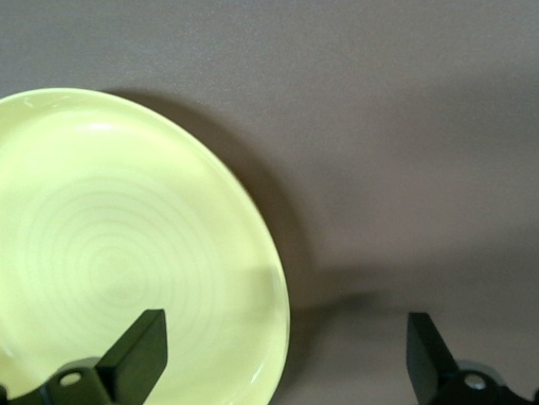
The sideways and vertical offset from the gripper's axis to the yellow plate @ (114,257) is nine centimetres left and two centimetres up.
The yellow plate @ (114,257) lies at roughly nineteen centimetres from the camera.
